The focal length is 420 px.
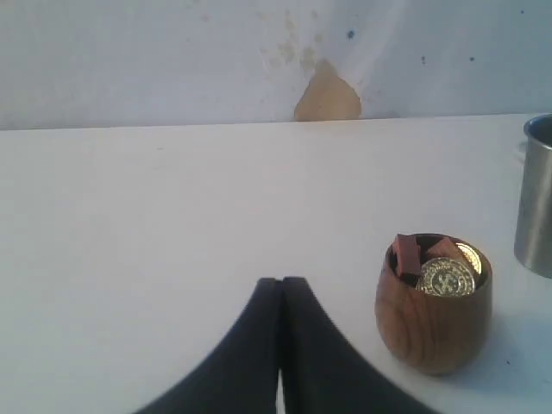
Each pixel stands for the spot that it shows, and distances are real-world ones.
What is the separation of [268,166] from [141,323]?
30.4 cm

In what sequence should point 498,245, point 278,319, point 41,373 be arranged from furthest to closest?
point 498,245
point 41,373
point 278,319

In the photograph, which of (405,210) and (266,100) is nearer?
(405,210)

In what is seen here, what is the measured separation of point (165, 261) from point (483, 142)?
46.9 cm

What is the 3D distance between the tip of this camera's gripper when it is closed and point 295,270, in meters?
0.285

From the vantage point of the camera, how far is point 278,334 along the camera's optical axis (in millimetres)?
89

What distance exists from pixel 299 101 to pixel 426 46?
21.9 centimetres

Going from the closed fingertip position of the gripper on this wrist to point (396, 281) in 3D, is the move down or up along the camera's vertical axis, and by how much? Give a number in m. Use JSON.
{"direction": "down", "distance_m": 0.028}

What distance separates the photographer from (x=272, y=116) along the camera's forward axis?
29.87 inches

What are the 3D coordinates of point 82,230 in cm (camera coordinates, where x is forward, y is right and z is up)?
(48.9, -22.0, -4.9)

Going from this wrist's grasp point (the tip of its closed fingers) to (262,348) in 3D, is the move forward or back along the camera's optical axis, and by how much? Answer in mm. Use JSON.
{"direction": "back", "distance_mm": 40}

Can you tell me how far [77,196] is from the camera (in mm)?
563

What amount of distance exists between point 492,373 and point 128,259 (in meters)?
0.334

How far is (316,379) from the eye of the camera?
0.069m

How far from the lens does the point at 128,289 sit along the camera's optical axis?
39.4 cm

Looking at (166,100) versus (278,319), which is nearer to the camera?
(278,319)

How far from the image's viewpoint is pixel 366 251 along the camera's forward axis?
41.7cm

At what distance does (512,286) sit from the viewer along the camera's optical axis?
35.9 centimetres

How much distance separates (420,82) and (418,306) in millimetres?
529

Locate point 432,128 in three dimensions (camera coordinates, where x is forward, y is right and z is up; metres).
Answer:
(0.676, 0.249, 0.093)

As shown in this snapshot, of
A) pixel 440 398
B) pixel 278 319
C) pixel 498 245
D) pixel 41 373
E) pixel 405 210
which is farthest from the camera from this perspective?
pixel 405 210

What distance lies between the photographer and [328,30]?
68.1cm

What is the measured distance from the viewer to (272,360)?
3.03 inches

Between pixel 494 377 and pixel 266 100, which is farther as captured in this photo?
pixel 266 100

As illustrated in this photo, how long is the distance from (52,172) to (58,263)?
24.5cm

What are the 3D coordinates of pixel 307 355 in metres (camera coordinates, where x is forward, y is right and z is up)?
(0.077, 0.006, -0.030)

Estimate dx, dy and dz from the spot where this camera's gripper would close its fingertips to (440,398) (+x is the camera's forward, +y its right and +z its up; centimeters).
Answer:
(16.1, 10.6, -10.6)
